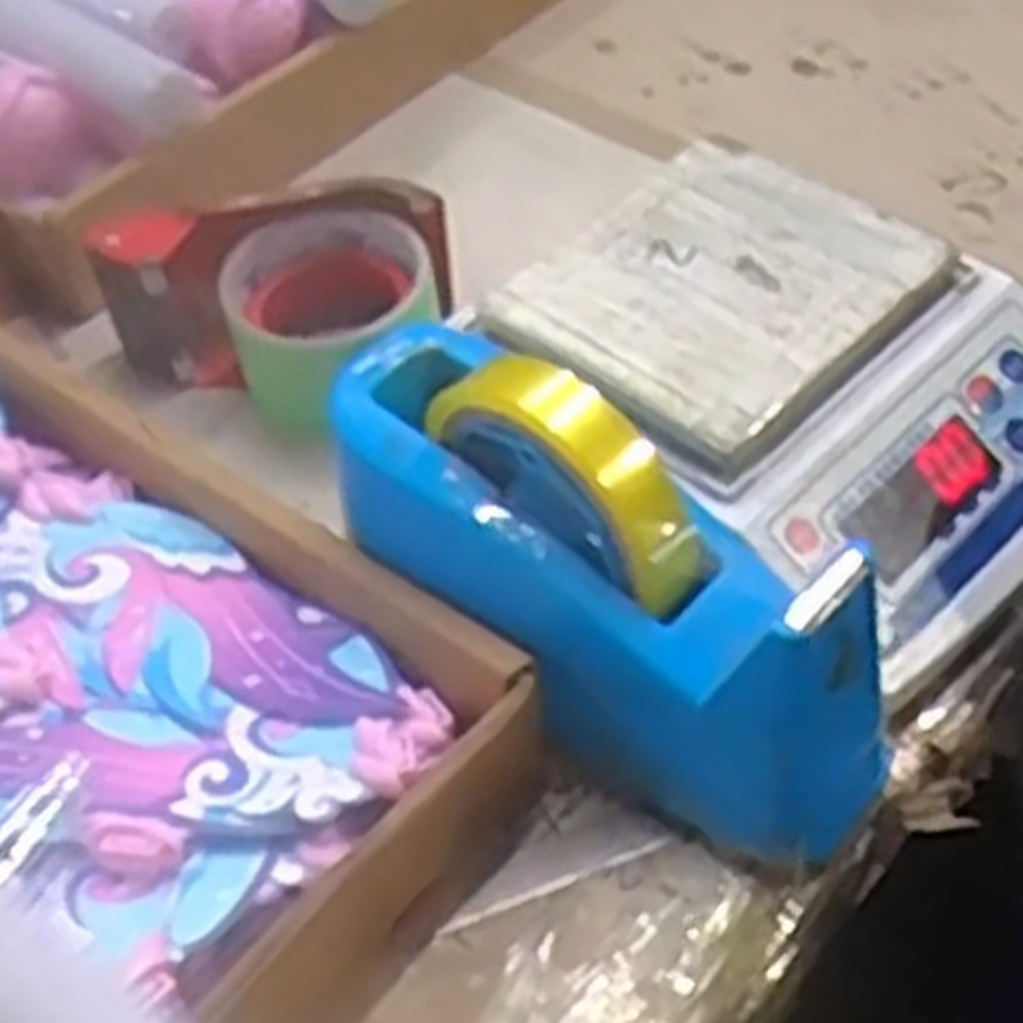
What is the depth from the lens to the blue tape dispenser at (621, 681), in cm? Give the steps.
Opposite edges: (328, 427), (887, 749)
Actual span across the view ≈ 20.3 cm
Span in pixels = √((887 − 328)² + (749 − 427)²) = 645 px
Focal length ≈ 1540 px
Distance = focal length × actual span / span in pixels = 1540 × 20.3 / 645 = 48.5 cm
